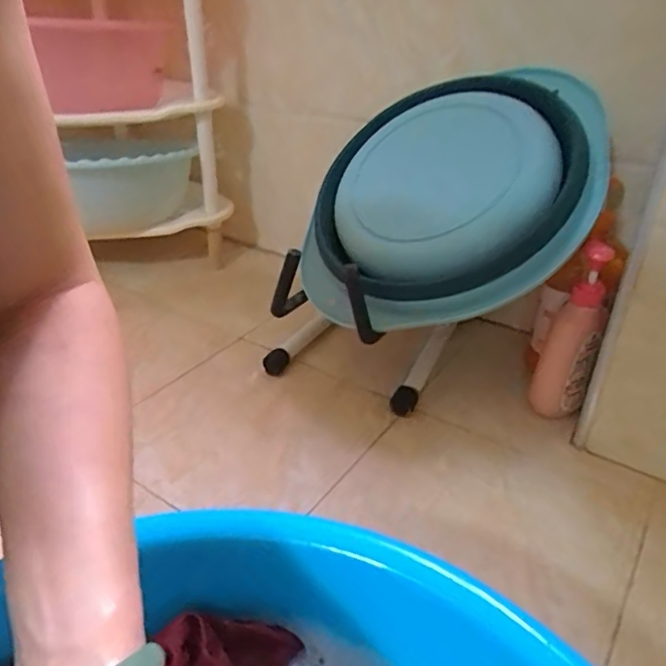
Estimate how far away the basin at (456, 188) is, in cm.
70.6
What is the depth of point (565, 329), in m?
0.69
